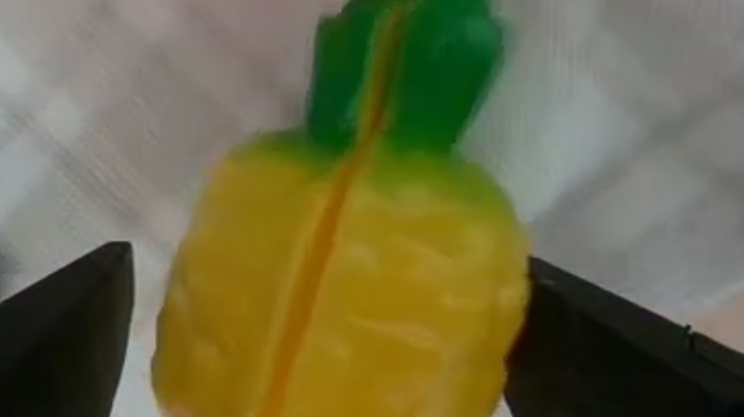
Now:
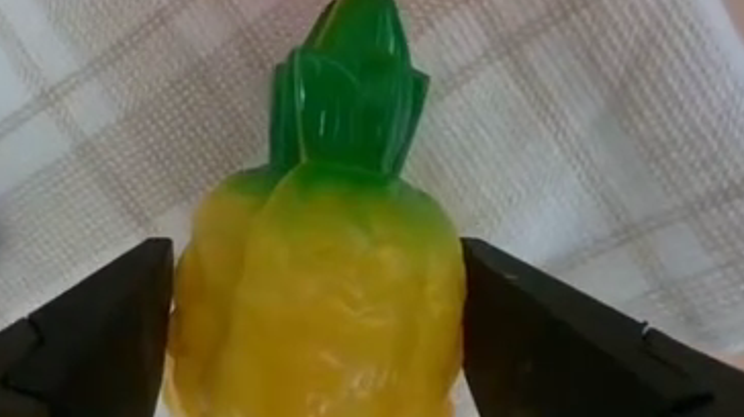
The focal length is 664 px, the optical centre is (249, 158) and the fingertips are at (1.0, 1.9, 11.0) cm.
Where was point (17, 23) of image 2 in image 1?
out of view
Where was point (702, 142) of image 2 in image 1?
[730, 2]
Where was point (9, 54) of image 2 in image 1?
out of view
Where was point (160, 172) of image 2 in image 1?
[140, 169]
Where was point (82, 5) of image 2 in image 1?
[27, 14]
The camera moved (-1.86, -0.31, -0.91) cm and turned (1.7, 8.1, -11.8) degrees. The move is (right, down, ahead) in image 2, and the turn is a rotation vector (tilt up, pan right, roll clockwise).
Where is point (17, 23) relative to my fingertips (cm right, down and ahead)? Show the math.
In image 1: out of view, so can't triangulate
Depth by eye ≈ 11.8 cm
Right of the camera = (x − centre x) × depth / focal length = (17 − 249) × 11.8 / 664 = -4.1 cm
Down from the camera = (y − centre y) × depth / focal length = (23 − 158) × 11.8 / 664 = -2.4 cm
Offset = (right, down, depth) − fingertips = (-4.1, -2.4, 11.8) − (1.0, 1.9, 11.0) = (-5.1, -4.3, 0.8) cm
Between the fingers? no
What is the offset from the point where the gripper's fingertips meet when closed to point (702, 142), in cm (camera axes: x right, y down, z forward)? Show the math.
In image 1: (730, 2)
Lens distortion: small
Without the rotation = (730, 2) rotated by (-1.7, -8.1, 11.8) degrees = (615, 118)
Shift in x = 615 − 702 = -87 px
Pixels from centre = 615 − 249 = 366 px
Depth = (focal length × move right − pixels from centre × move ahead) / shift = (664 × (-1.86) − 366 × (-0.91)) / (-87) = (-1235.04 − (-333.06)) / (-87) = -901.98 / (-87) = 10.4 cm
Right of the camera = (x − centre x) × depth / focal length = (702 − 249) × 10.4 / 664 = 7.1 cm
Down from the camera = (y − centre y) × depth / focal length = (142 − 158) × 10.4 / 664 = -0.3 cm
Offset = (right, down, depth) − fingertips = (7.1, -0.3, 10.4) − (1.0, 1.9, 11.0) = (6.1, -2.2, -0.6) cm
Between the fingers? no
